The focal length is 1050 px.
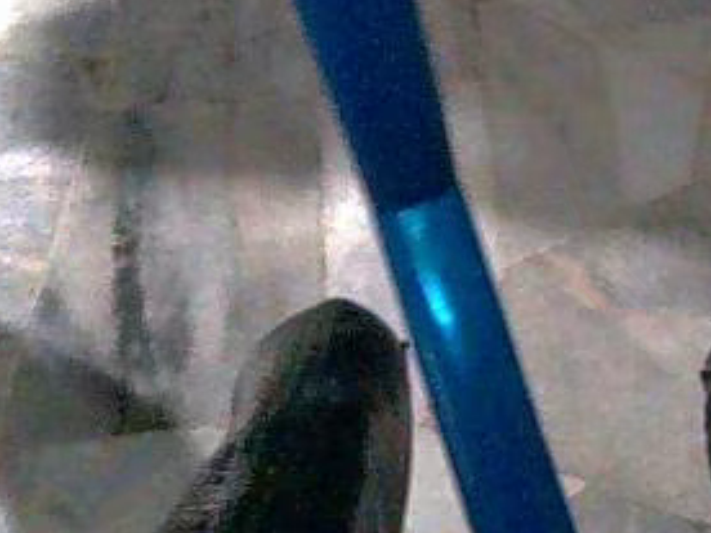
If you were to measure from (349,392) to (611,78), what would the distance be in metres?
0.846

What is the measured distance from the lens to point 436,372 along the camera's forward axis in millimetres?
89

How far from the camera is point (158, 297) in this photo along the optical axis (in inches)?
29.50

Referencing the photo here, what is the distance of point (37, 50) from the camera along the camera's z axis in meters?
0.791

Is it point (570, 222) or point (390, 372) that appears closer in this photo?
point (390, 372)

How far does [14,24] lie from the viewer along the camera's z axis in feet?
2.607

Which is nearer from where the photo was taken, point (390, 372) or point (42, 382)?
point (390, 372)

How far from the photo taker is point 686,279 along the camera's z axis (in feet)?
2.746

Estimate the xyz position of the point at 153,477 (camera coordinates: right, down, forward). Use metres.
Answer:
(-0.134, 0.143, 0.712)

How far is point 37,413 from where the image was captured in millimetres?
715

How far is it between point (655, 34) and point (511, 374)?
0.880 m

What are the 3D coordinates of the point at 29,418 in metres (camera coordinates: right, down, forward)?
(-0.213, 0.102, 0.713)

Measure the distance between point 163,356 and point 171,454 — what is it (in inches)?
2.68

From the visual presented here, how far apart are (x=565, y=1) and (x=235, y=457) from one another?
0.876 metres

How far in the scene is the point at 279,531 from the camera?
0.215ft

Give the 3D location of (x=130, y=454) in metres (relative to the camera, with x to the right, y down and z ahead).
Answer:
(-0.149, 0.127, 0.714)

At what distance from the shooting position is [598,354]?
80.1cm

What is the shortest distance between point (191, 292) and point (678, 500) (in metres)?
0.398

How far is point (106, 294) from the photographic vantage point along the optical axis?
2.442ft

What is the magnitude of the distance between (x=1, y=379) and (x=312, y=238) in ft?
0.766
